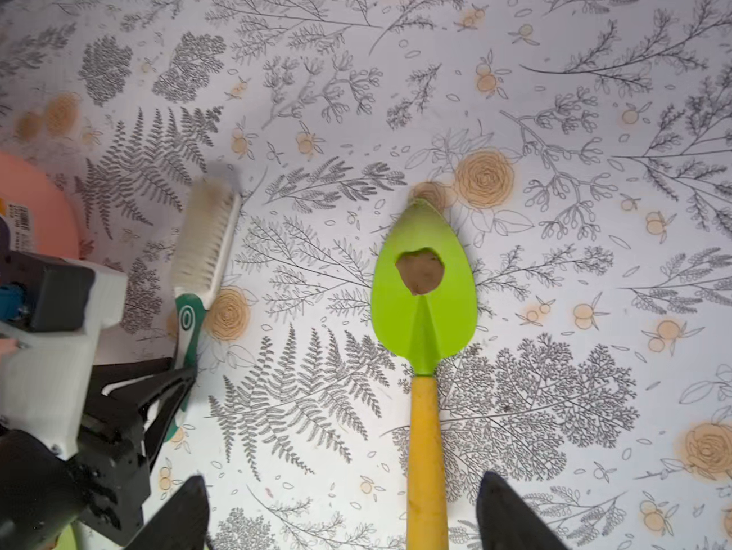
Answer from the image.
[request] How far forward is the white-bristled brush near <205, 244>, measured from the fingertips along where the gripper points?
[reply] 214mm
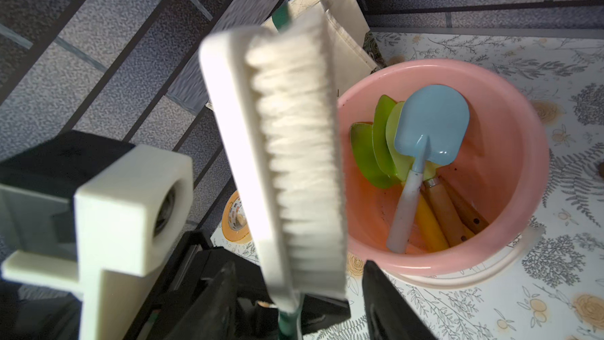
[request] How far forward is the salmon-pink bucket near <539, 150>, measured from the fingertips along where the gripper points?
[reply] 92mm
